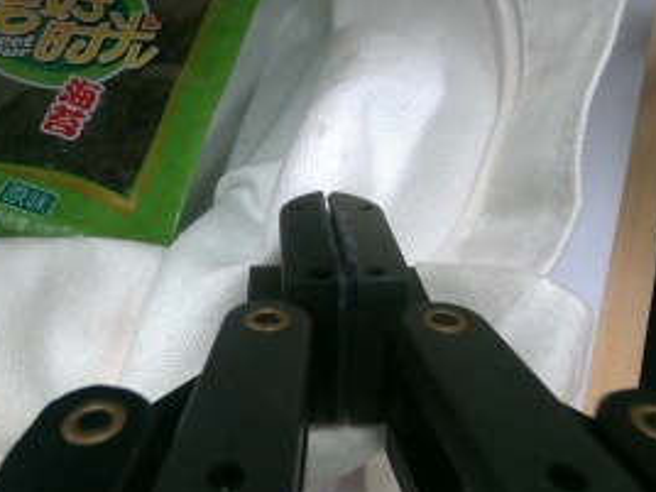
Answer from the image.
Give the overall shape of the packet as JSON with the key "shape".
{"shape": "rectangular"}

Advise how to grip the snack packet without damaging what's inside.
Pinch it gently by its edge, since squeezing the middle could crush the contents.

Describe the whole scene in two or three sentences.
A black gripper with its jaws closed points toward a rumpled white cloth. A green packet with Chinese writing lies on the cloth at the upper left. A strip of light wood-coloured surface shows along the right side.

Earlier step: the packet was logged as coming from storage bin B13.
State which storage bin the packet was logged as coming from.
Bin B13

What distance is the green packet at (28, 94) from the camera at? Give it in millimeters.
138 mm.

